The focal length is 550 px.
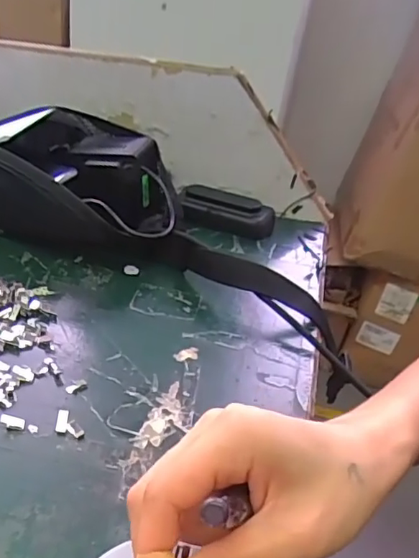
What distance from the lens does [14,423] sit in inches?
12.32

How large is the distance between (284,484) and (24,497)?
0.149m

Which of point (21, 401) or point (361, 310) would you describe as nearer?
point (21, 401)

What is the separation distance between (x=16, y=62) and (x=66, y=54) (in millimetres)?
58

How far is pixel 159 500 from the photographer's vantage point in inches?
7.62

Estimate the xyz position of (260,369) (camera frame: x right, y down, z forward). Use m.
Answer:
(0.036, 0.067, 0.400)

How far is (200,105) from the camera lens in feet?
2.015

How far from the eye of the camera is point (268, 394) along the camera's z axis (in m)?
0.377

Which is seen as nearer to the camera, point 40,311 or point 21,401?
point 21,401

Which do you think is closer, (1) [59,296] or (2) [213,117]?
(1) [59,296]

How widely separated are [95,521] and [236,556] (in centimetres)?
10.3

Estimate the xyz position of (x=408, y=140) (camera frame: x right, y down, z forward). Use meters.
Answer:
(0.429, -0.289, 1.354)

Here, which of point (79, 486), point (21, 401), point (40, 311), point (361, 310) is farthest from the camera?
point (361, 310)

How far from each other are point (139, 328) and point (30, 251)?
15.2cm

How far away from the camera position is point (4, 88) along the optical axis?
64.7cm

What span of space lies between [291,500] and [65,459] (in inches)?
5.87

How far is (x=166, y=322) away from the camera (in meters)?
0.438

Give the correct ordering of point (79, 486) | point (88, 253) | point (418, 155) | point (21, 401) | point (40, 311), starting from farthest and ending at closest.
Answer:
1. point (418, 155)
2. point (88, 253)
3. point (40, 311)
4. point (21, 401)
5. point (79, 486)

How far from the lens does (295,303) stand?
1.495 feet

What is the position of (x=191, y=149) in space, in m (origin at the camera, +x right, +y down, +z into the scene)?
(-0.023, -0.134, 0.631)

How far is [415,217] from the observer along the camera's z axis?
1.403m

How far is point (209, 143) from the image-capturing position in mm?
626
